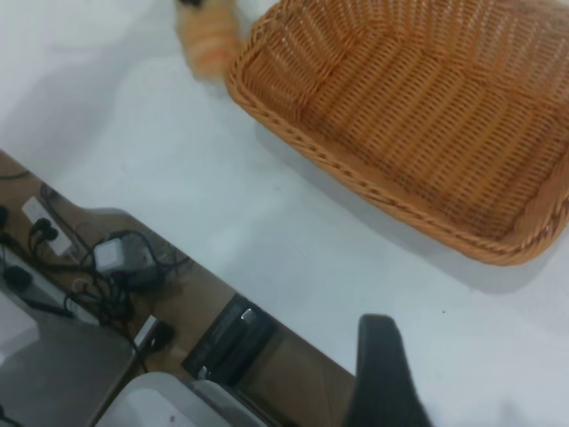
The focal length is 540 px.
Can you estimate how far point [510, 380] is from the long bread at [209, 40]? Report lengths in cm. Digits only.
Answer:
40.5
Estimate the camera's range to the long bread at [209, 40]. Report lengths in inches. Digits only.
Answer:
21.1
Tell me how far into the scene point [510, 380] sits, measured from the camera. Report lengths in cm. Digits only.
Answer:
41.4
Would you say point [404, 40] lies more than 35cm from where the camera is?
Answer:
yes
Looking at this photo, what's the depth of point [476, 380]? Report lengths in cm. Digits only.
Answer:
42.0
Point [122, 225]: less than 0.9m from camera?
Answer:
no
